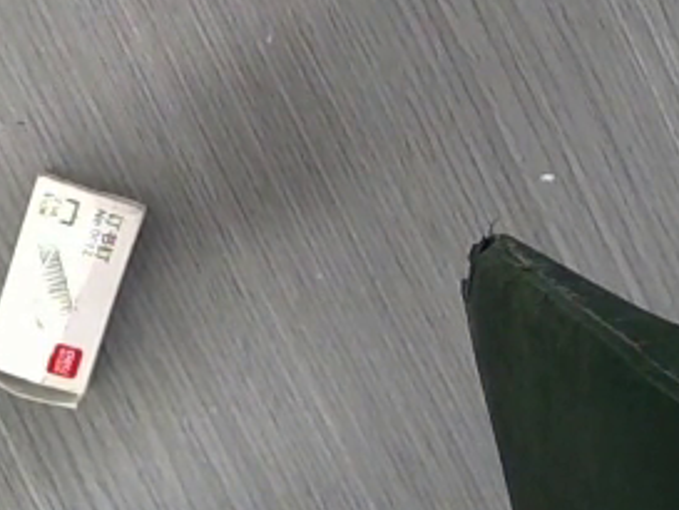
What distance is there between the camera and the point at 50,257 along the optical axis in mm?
257

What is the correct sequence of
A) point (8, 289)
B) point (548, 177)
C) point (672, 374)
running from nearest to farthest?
1. point (672, 374)
2. point (8, 289)
3. point (548, 177)

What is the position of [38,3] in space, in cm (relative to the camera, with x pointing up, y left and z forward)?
(7.0, 8.5, 26.1)

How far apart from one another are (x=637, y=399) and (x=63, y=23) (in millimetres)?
210

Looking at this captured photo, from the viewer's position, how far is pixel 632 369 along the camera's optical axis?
0.099 meters

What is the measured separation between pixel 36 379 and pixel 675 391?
20.2 cm

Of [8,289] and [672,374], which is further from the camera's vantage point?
[8,289]

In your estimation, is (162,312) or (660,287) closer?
(162,312)

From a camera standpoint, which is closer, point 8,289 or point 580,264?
point 8,289

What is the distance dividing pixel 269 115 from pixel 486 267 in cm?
14.4

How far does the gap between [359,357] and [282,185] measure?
0.055 metres

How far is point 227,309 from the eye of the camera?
28.5cm

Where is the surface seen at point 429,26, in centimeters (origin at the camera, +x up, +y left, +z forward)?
(6.6, -2.6, 28.3)

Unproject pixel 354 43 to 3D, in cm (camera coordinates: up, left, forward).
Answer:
(6.1, -0.4, 28.0)

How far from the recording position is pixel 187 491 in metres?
0.291

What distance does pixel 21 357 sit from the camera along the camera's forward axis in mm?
259

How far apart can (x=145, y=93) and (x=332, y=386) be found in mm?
101

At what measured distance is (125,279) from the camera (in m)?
0.278

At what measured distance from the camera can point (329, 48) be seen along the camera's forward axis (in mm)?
278

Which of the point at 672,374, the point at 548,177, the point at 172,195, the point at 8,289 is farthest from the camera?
the point at 548,177

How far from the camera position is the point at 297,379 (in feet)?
0.957

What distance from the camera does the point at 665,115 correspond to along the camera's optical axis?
0.985ft

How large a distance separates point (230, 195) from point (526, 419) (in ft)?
0.536
